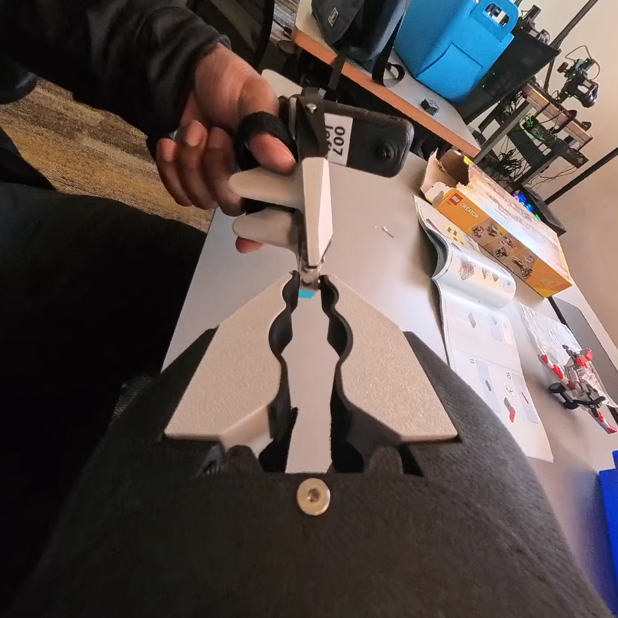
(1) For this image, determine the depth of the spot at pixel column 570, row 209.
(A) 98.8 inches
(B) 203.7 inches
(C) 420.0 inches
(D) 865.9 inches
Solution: A
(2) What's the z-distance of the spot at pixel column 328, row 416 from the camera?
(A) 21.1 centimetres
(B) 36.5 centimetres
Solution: A
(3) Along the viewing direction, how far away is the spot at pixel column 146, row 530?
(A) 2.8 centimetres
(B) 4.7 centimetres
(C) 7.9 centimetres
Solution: B
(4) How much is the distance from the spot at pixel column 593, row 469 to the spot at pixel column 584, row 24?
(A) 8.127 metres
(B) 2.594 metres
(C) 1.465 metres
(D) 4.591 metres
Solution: D
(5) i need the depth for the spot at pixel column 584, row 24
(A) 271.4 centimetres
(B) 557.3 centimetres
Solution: A
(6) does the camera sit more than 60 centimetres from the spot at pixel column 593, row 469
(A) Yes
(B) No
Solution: B
